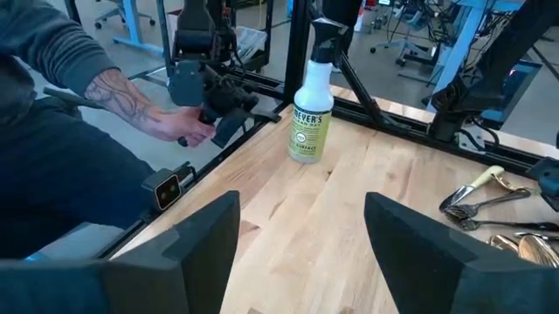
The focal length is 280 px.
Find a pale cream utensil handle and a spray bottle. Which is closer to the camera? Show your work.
Pale cream utensil handle: pixel (495, 170), depth ≈ 54.5 cm
Spray bottle: pixel (313, 105), depth ≈ 47.1 cm
Compare the depths: 47.1 < 54.5
Closer to the camera: spray bottle
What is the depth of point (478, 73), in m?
0.518
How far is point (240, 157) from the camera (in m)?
0.535
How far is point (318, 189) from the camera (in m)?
0.483
